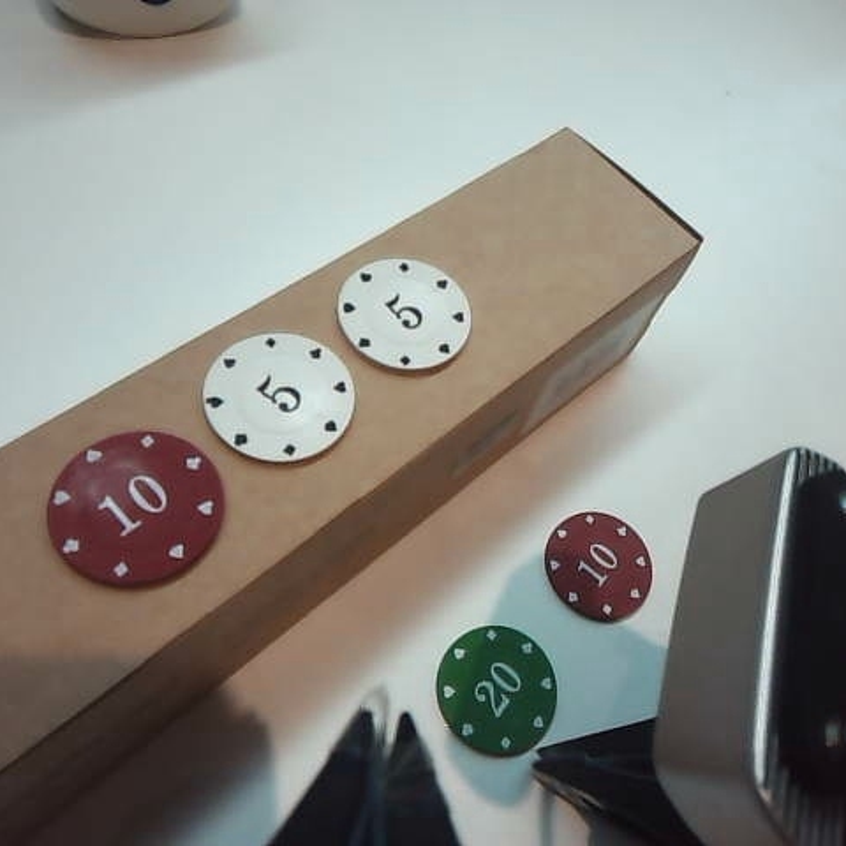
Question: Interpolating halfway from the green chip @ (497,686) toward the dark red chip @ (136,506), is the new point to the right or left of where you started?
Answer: Left.

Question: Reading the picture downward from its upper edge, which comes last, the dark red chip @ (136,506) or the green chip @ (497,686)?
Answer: The green chip.

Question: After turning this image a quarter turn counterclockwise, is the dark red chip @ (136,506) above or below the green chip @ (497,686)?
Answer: Below.

